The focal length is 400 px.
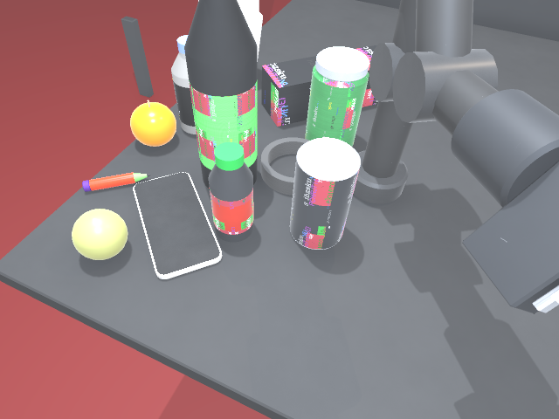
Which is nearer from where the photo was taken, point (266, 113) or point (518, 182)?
point (518, 182)

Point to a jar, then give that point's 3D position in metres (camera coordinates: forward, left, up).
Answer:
[337,93], at (0.511, -0.075, 0.149)

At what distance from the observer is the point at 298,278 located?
1.473 feet

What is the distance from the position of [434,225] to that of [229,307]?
0.917 ft

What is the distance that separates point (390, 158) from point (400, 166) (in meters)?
0.049

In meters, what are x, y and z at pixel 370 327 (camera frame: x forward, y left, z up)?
(0.413, -0.095, -0.123)

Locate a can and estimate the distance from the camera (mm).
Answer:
[322, 191], 399 mm

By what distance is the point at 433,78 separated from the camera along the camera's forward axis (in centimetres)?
32.1

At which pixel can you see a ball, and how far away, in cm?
(100, 234), 41.6 cm

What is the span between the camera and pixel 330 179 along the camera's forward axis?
38.6cm

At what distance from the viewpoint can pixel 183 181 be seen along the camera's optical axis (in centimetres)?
53.3

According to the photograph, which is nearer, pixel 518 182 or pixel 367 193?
pixel 518 182

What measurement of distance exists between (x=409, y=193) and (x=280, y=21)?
0.562 m

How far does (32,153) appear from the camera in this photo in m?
1.658

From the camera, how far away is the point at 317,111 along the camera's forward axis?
54.4cm

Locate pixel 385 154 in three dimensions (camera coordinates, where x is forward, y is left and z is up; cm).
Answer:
(48.4, -12.9, 6.7)

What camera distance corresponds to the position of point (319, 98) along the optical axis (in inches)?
20.82

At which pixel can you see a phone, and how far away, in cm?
(175, 225), 48.1 cm

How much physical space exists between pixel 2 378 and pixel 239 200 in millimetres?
1052

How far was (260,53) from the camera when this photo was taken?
31.23 inches

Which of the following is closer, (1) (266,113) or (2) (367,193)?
(2) (367,193)
